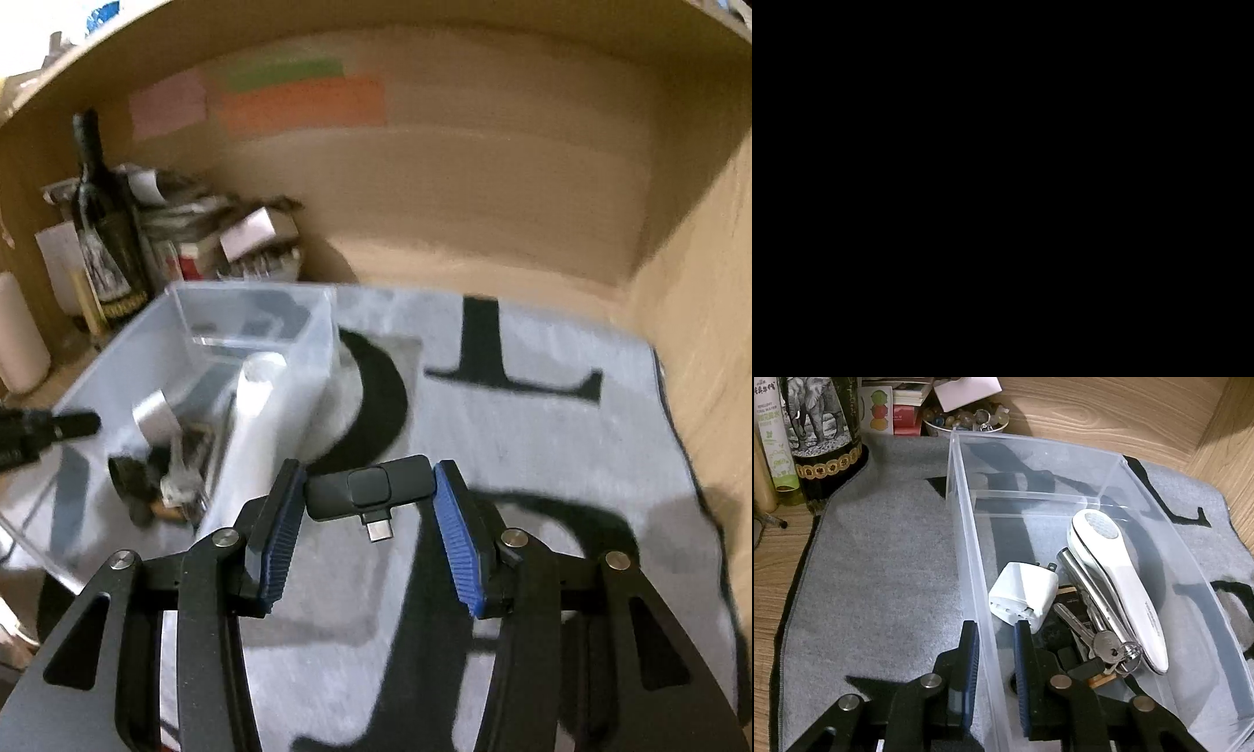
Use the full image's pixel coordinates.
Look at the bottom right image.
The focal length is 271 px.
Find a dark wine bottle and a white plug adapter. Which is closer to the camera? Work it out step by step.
Dark wine bottle: at (817, 391), depth ≈ 13.3 cm
White plug adapter: at (1023, 596), depth ≈ 15.8 cm
Comparison: 13.3 < 15.8
Answer: dark wine bottle
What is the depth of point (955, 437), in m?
0.18
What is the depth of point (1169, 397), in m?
0.34
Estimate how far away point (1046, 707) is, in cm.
7.0
